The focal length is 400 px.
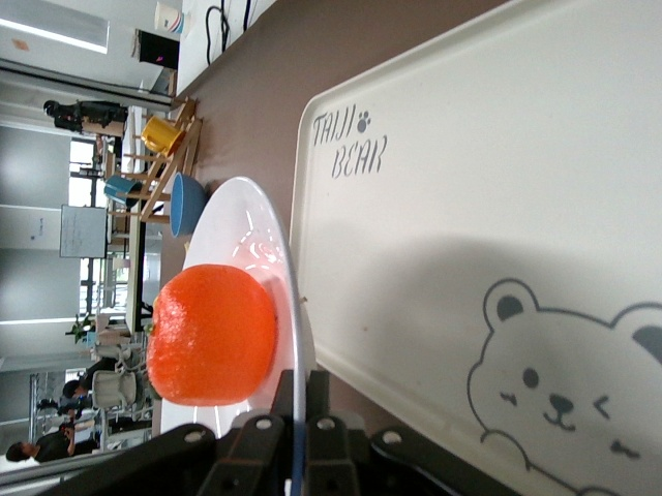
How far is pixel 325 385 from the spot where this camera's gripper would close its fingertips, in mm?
22

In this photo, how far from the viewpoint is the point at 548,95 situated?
0.211 metres

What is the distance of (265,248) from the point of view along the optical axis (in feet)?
0.699

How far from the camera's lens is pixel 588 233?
191 mm

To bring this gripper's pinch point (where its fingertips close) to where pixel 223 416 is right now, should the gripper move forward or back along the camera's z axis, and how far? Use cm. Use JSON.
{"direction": "forward", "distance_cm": 6.0}

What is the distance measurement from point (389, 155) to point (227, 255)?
0.157 meters

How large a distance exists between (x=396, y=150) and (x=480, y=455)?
219 millimetres

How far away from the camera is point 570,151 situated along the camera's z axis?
7.87 inches

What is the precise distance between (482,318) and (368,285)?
11.6cm

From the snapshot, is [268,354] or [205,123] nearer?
[268,354]

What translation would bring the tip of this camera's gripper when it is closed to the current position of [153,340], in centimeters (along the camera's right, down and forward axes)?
(-7.3, -1.7, 2.2)

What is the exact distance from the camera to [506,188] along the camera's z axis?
0.230 metres

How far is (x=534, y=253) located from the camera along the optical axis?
214mm

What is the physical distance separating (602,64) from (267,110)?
1.460 feet

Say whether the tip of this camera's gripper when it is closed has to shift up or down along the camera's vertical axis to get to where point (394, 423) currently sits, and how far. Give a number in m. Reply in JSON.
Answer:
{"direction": "down", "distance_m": 0.073}

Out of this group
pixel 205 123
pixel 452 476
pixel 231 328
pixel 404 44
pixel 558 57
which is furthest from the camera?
pixel 205 123

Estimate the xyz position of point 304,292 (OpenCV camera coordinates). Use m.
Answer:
(-0.031, 0.047, 0.436)

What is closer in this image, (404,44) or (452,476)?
(452,476)

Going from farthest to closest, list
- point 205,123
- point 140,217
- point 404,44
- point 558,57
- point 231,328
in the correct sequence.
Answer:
point 140,217, point 205,123, point 404,44, point 558,57, point 231,328

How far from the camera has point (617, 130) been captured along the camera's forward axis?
0.182 metres

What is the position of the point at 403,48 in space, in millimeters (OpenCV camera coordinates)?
(56, -160, 315)

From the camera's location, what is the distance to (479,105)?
24.9cm

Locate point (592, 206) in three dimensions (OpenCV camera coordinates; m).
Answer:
(0.123, -0.021, 0.189)

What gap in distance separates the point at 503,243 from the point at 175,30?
1.233 m

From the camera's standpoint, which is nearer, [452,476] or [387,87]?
[452,476]

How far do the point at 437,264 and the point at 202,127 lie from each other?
30.17 inches

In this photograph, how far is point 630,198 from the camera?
0.176m
